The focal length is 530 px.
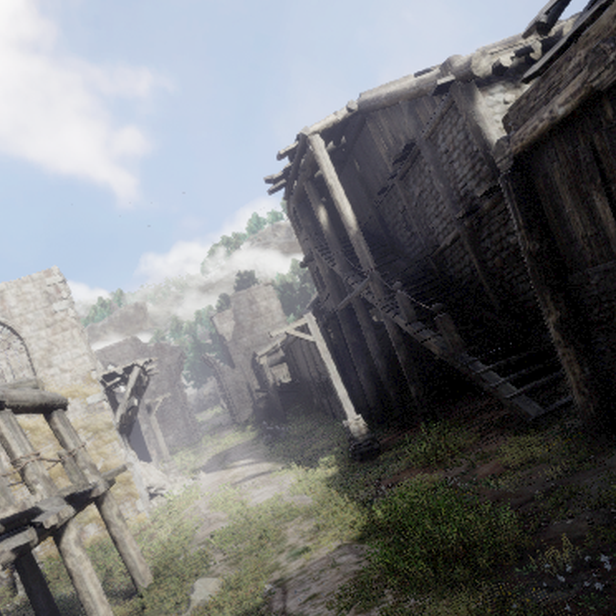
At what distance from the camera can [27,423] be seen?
20.0m

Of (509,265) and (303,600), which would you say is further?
(509,265)

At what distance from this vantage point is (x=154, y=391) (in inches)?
1749

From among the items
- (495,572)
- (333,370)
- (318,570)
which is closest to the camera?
(495,572)

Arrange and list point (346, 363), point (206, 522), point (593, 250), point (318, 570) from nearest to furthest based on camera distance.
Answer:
1. point (318, 570)
2. point (593, 250)
3. point (206, 522)
4. point (346, 363)

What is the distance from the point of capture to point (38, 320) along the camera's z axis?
21.2m

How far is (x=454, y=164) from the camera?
1493cm

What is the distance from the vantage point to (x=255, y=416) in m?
43.2

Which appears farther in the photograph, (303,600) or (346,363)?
(346,363)

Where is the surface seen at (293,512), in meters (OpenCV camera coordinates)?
(-0.36, 4.65, 11.78)

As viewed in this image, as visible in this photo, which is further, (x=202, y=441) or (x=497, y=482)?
(x=202, y=441)

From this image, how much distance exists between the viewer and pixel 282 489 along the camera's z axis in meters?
15.5

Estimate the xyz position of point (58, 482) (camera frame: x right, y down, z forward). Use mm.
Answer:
(-9848, 6903, 19730)

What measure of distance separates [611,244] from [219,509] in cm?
1318

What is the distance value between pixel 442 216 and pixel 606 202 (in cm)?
874

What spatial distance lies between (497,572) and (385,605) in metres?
1.24

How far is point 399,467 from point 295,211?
14.2 meters

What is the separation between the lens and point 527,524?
686 centimetres

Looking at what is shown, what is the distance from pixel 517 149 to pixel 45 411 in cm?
1062

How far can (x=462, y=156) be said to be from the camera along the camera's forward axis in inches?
570

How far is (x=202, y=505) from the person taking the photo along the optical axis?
18114 millimetres

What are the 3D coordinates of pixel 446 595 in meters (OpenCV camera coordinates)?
(1.41, 3.00, 5.50)

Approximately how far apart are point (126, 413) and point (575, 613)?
20743 millimetres
